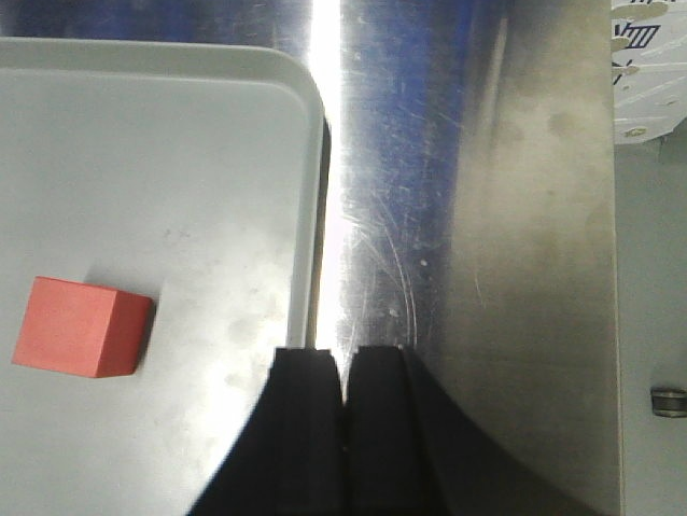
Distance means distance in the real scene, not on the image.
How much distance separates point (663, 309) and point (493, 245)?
952 mm

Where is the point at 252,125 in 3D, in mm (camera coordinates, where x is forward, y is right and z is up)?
(251, -43, 62)

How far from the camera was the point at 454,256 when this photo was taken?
9.43 inches

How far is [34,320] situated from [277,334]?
94 mm

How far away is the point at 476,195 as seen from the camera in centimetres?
24.4

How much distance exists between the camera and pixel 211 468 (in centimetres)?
23.1

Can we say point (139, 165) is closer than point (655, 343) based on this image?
Yes

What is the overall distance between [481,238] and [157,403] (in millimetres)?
160

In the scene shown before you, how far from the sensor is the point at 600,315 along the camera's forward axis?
230mm

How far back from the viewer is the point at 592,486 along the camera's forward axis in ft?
0.71

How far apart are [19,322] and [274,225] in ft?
0.41

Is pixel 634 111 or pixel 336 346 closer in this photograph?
pixel 336 346

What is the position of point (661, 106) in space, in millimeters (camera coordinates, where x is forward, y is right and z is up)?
(910, 537, 257)

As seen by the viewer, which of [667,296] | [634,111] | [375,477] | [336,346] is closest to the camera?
[375,477]

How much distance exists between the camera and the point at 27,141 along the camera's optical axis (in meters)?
0.26

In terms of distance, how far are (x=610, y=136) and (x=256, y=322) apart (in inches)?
7.14

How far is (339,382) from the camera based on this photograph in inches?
4.09

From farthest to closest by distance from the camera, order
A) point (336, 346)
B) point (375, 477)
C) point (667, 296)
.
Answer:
point (667, 296)
point (336, 346)
point (375, 477)

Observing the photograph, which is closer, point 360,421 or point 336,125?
point 360,421

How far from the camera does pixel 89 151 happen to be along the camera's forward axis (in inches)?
10.03

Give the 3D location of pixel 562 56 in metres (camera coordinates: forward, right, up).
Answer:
(0.255, 0.104, 0.096)

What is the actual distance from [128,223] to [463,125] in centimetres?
16.2

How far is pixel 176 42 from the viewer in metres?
0.27
